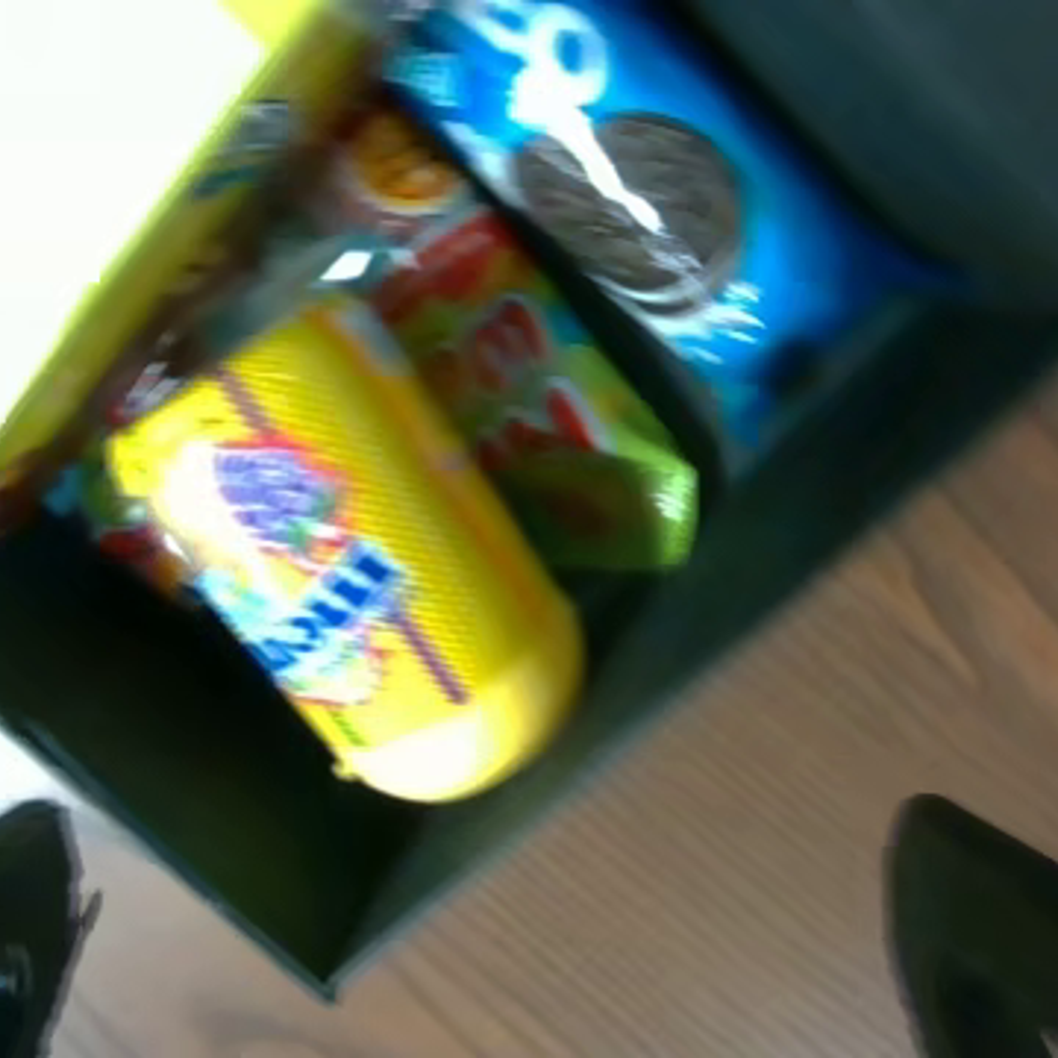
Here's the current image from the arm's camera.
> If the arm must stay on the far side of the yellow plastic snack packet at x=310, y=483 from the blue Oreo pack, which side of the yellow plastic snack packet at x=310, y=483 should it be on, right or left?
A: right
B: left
B
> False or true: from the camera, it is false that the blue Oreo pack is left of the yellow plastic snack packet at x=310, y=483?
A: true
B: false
A
